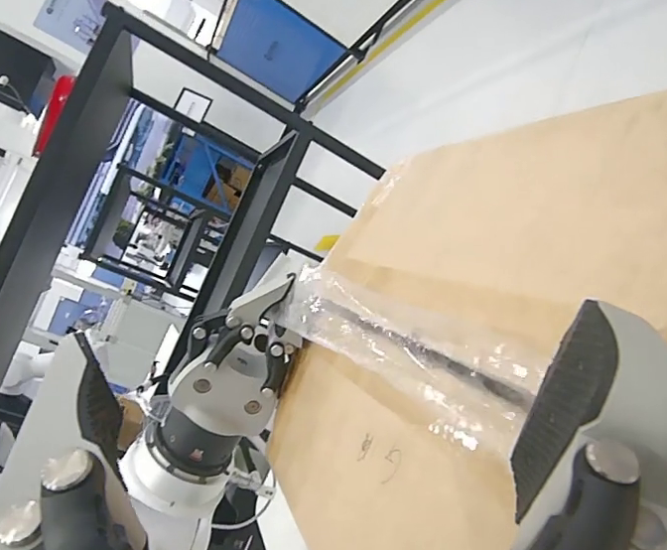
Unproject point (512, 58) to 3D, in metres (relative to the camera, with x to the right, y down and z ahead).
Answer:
(0.643, -0.771, 1.716)

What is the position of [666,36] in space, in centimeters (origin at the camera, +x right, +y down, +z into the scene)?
(83.1, -59.2, 114.8)

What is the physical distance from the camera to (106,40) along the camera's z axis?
0.744m

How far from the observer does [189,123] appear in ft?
3.460

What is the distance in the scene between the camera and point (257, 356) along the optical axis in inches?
13.15

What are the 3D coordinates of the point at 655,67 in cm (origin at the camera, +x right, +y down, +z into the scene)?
(79.0, -50.5, 113.5)

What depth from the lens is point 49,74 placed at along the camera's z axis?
348.9cm

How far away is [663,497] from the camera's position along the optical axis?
7.6cm

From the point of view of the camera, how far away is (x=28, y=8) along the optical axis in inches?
130.49

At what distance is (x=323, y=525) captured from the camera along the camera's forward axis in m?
0.246

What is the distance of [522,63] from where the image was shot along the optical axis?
1.651 m

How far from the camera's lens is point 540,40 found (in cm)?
160.9
